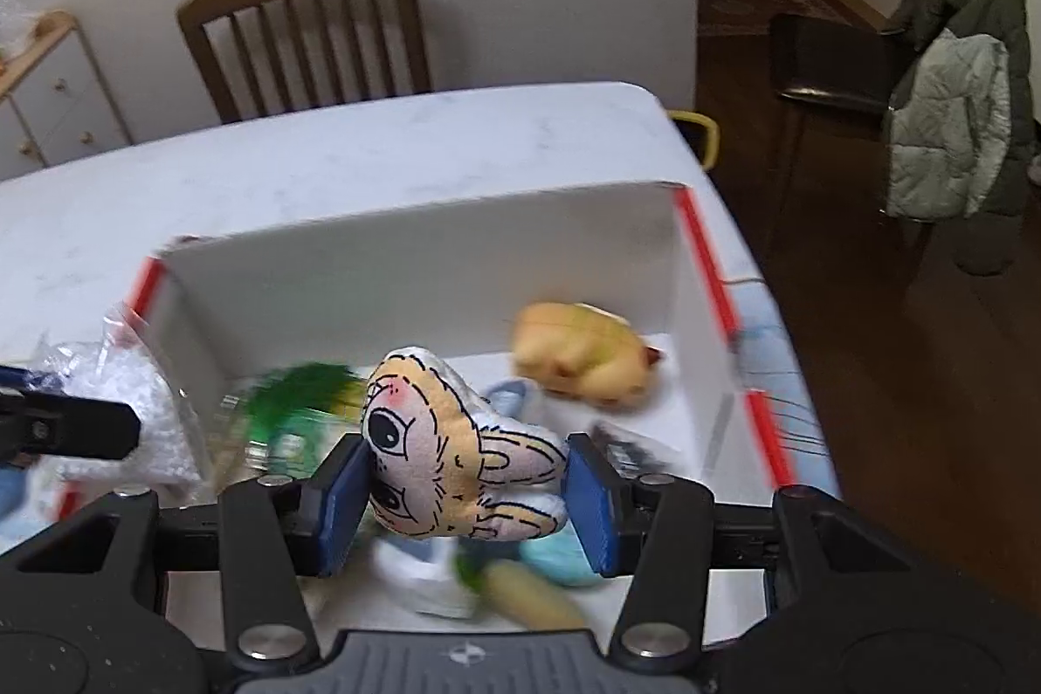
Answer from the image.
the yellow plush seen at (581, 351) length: 75 millimeters
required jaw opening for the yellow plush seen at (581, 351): 46 millimeters
